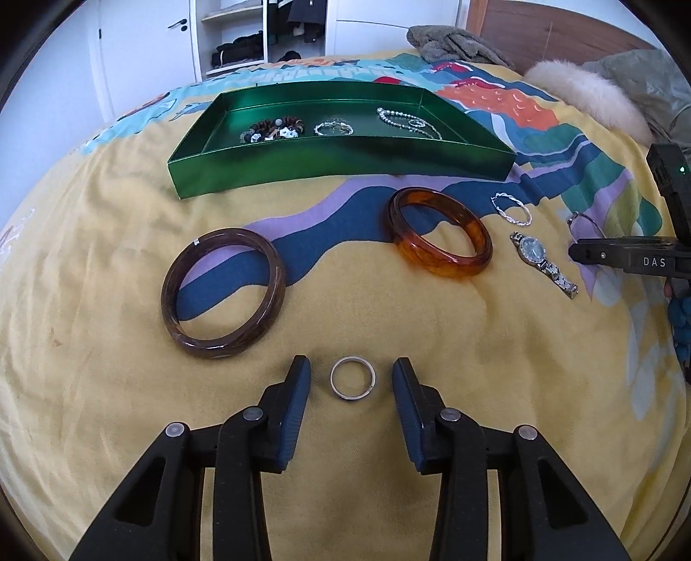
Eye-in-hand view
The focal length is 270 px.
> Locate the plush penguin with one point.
not found
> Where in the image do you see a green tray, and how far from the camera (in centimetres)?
(341, 166), 18.3 centimeters
